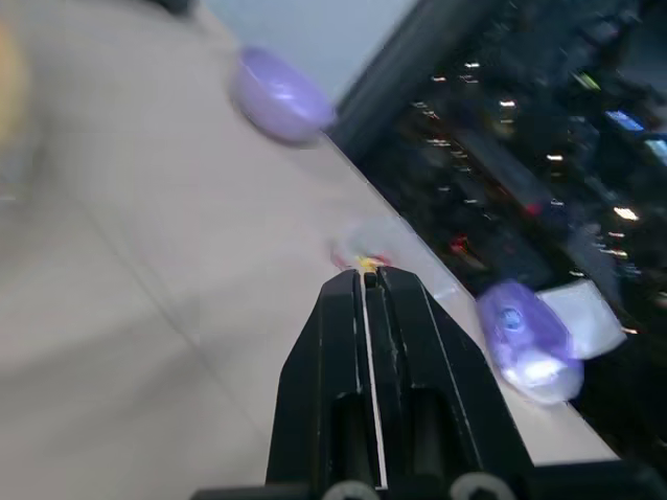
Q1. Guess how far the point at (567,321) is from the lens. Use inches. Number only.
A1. 17.9

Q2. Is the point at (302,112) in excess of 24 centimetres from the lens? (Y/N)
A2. Y

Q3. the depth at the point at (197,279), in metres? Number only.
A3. 0.279

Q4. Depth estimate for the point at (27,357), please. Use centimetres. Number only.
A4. 18.8

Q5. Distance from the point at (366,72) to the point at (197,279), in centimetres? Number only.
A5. 58.0

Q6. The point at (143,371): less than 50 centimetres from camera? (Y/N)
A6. Y

